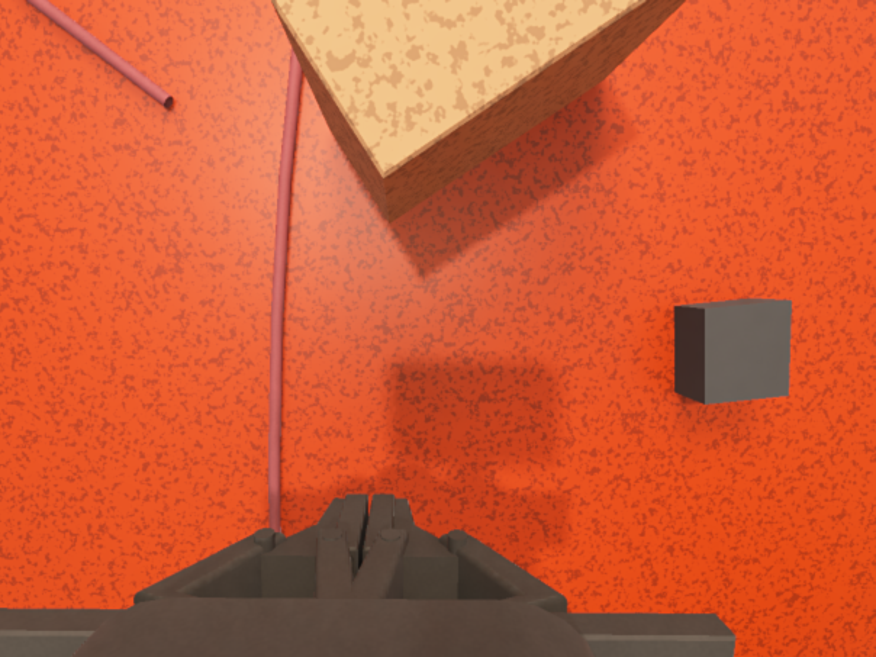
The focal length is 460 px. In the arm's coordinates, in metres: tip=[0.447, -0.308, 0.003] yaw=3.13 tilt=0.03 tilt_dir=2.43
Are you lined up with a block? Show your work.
Block: pixel (733, 350)
Going straight down, the gripper lands at: (379, 439)
Gap right in the picture ≈ 0.134 m
Gap up in the picture ≈ 0.043 m
Picture right, in the arm's axes = (cos(yaw), sin(yaw)) = (cos(3.13), sin(3.13)) = (-1.000, 0.012)
Picture up, in the arm's axes = (-sin(yaw), cos(yaw)) = (-0.012, -1.000)
Move = gap right × picture right + gap up × picture up = 0.134 × (-1.000, 0.012) + 0.043 × (-0.012, -1.000) = (-0.135, -0.041) m
Goal = tip + move = (0.447, -0.308) + (-0.135, -0.041) = (0.312, -0.349) m
Distance to move = √((-0.135)² + (-0.041)²) = 0.141 m
Lined up (within 0.02 m)? 0.141 ≥ 0.02, so no
